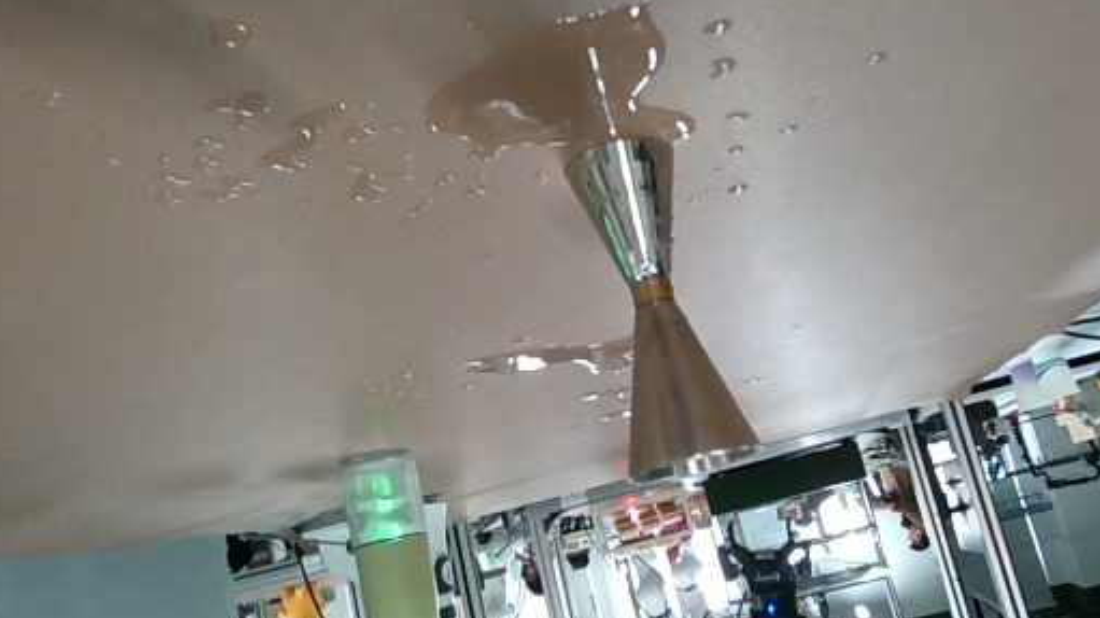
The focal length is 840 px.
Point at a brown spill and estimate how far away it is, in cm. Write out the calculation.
Position in the image: (565, 87)
Edge pixels: (431, 100), (653, 73)
Size in pixels = √((653 - 431)² + (100 - 73)²) = 224 px
Actual size ≈ 6.8 cm
Depth = focal length · actual size / size in pixels = 840 · 6.8 / 224 = 25.5 cm
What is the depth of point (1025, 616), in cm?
170.0
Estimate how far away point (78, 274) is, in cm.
29.6
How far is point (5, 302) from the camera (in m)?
0.303
